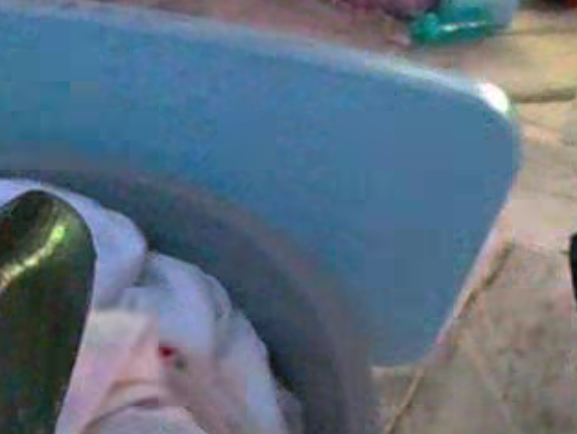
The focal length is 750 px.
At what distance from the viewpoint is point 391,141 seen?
392 mm

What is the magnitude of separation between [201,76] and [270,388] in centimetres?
18.0

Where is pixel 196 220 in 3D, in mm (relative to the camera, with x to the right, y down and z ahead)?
(-48, 2, 385)

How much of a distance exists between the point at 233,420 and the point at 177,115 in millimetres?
187

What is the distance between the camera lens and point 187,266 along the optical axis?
36.1cm

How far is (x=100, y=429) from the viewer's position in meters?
0.286

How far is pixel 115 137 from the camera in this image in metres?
0.423

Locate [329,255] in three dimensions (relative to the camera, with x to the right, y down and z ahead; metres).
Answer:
(0.024, 0.022, 0.434)

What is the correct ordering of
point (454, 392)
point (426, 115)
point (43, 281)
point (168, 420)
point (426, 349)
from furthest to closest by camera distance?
1. point (454, 392)
2. point (426, 349)
3. point (426, 115)
4. point (168, 420)
5. point (43, 281)

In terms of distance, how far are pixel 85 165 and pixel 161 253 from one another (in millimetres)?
77

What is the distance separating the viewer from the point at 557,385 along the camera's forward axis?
1020 mm

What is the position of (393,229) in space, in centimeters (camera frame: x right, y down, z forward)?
(5.9, 0.7, 41.4)

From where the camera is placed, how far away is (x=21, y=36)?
414 mm

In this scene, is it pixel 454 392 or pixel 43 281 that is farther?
pixel 454 392

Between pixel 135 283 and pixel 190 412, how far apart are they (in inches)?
3.06

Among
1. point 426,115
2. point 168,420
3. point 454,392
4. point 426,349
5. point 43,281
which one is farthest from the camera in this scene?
point 454,392

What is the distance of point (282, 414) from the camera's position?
310 millimetres

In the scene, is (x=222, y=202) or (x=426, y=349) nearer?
(x=222, y=202)

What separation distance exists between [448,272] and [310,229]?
81 mm

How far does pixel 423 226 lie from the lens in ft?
1.338

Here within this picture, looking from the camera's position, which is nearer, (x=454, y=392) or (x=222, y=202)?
(x=222, y=202)

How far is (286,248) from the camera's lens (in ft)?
1.199

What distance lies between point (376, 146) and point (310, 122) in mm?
38
